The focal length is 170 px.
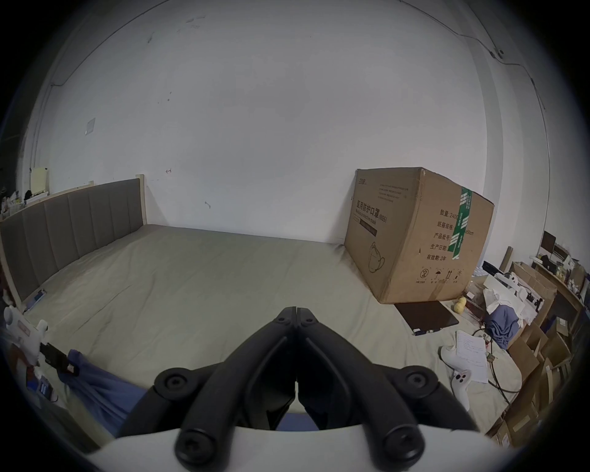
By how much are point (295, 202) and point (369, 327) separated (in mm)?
805

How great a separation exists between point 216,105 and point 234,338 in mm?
1223

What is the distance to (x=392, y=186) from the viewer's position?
584 millimetres

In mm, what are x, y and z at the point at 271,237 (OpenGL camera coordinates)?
(-144, -7, -1090)

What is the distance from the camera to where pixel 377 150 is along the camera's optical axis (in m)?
0.943

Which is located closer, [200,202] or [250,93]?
[250,93]

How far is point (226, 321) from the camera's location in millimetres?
419

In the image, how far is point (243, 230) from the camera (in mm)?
1108

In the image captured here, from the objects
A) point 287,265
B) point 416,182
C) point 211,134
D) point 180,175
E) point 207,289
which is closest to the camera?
point 416,182

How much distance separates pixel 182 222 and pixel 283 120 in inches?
37.36

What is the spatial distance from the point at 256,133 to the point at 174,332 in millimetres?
1037

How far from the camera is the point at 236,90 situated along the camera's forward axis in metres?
0.800

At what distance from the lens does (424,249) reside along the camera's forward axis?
0.495 metres

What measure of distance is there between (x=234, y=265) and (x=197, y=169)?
71.7cm

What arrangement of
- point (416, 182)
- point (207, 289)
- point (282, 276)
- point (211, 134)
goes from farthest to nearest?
1. point (211, 134)
2. point (282, 276)
3. point (207, 289)
4. point (416, 182)

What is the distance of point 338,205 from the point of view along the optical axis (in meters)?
1.068

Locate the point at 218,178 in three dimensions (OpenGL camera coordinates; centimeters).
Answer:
(-48.1, 36.0, -99.4)

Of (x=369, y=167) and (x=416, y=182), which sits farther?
(x=369, y=167)

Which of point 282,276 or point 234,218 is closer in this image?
point 282,276

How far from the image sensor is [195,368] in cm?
26.6

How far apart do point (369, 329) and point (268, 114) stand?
3.788 ft

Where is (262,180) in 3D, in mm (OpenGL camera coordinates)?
(-194, 336, -1009)

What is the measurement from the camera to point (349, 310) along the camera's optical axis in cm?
52.8
